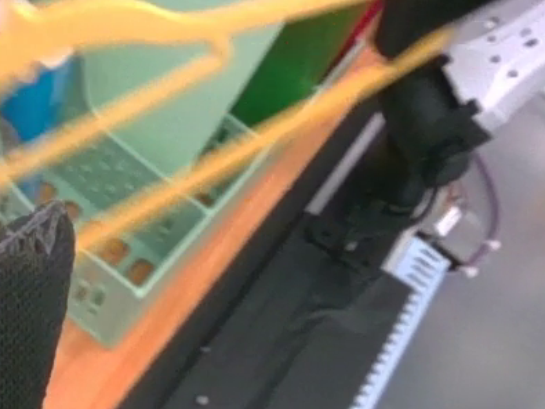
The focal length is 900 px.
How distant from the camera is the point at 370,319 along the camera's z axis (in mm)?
738

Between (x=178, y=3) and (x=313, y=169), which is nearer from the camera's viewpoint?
(x=178, y=3)

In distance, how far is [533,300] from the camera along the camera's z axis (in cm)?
81.2

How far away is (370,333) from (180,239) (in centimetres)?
17.7

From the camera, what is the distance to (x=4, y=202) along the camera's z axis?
602 mm

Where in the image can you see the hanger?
[112,26]

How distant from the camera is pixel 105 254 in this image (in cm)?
68.7

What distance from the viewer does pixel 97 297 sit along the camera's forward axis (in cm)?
61.5

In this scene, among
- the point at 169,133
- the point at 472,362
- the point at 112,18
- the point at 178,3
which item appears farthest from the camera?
the point at 472,362

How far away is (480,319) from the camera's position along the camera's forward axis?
2.556 feet

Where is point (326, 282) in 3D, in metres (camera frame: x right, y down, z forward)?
(0.045, 0.062, 0.743)

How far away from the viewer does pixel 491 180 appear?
2.845 feet

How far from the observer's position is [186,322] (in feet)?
2.257

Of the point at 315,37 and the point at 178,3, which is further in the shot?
the point at 315,37

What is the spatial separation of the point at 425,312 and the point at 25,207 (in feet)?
1.142

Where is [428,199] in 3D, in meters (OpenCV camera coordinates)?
(0.140, -0.005, 0.799)

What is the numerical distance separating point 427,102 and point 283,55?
117 mm

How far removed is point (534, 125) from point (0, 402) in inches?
34.51
